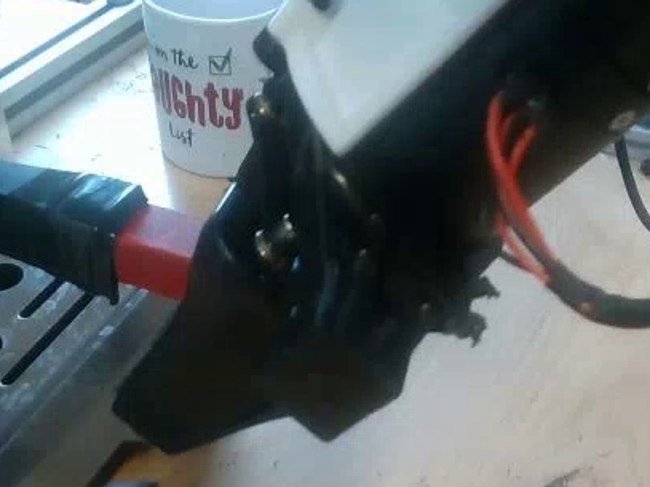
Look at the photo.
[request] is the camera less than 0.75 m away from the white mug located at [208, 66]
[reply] yes
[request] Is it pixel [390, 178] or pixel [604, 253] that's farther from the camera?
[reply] pixel [604, 253]
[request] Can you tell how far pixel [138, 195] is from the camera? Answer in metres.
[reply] 0.268 m
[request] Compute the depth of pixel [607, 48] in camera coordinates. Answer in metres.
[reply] 0.192 m
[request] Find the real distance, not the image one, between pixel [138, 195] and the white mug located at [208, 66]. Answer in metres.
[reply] 0.265 m
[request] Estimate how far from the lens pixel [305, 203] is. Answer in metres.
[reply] 0.219 m
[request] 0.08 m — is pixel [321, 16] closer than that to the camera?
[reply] no
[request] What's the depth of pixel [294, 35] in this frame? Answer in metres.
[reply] 0.212 m
